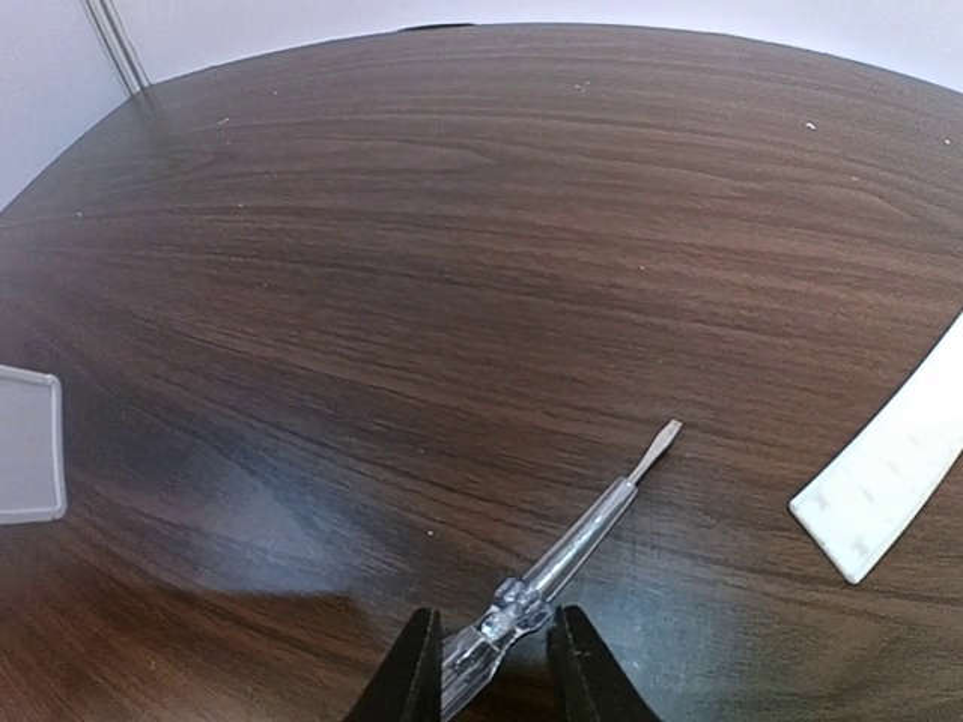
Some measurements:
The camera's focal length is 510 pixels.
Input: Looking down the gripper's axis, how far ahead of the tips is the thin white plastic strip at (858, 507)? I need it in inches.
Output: 0.9 in
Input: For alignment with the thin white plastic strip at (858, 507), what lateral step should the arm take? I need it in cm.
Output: right: 9.8 cm
